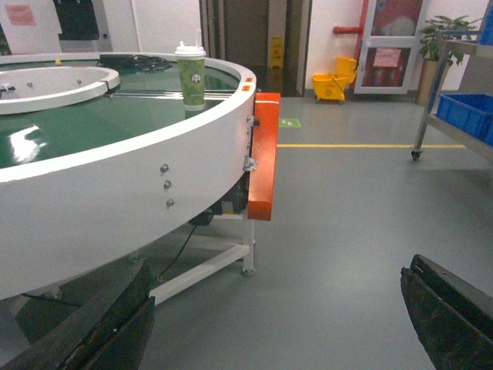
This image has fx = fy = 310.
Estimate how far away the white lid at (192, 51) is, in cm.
90.9
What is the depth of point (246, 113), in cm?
97.7
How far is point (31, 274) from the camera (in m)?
0.582
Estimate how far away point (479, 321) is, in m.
0.071
